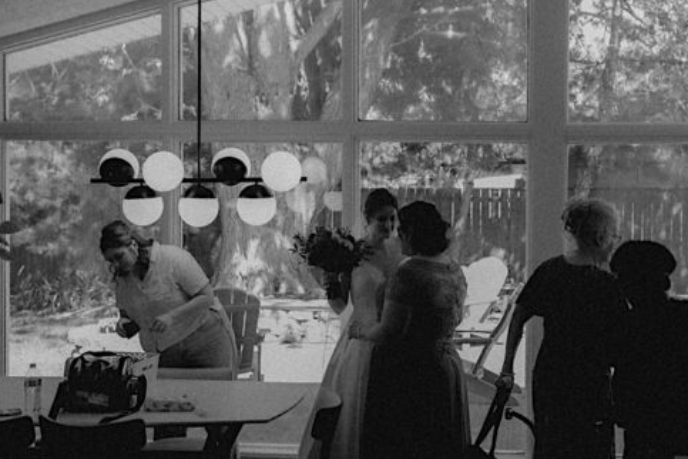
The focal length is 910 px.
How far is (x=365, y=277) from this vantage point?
177 inches

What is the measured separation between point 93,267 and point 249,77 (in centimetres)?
167

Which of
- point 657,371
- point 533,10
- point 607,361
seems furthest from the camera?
point 533,10

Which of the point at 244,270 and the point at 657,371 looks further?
the point at 244,270

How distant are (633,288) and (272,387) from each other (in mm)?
2208

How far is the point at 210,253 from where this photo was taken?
6209 mm

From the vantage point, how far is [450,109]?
5.92m

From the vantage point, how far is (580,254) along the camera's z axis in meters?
3.84

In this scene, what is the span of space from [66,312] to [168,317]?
1.70 metres

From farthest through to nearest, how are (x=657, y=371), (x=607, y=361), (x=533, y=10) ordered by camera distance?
(x=533, y=10), (x=607, y=361), (x=657, y=371)

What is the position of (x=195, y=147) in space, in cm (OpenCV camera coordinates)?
(-100, -56, 631)

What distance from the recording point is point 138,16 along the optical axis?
6304mm

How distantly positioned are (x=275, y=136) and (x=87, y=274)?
1.60 m

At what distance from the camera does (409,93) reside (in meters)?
5.99

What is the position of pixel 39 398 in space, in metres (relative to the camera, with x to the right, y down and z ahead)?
(-1.43, 0.79, 4.53)

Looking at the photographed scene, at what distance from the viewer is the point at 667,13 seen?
5.65m

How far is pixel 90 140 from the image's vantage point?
643 cm

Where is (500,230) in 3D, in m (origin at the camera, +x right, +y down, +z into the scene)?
(1.03, 0.00, 5.91)

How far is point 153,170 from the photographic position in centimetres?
451

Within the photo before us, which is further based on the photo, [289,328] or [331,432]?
[289,328]

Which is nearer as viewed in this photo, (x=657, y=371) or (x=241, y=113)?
(x=657, y=371)

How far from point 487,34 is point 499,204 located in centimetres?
112

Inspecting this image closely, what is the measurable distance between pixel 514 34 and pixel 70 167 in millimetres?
3173
